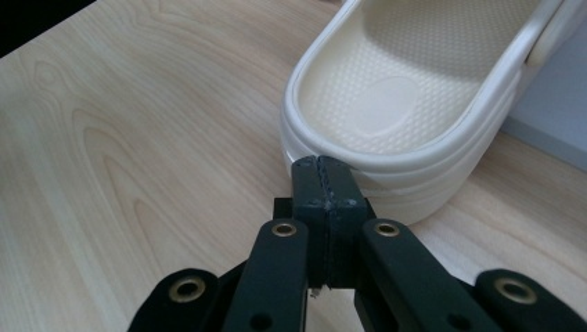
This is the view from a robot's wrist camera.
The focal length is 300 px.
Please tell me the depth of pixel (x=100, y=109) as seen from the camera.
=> About 23.7 centimetres.
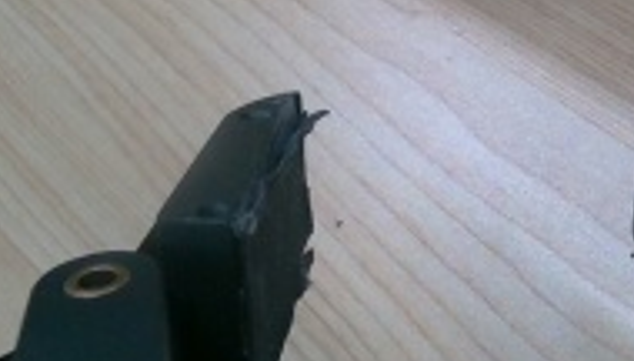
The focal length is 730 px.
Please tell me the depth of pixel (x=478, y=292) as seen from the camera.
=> About 16.3 centimetres.
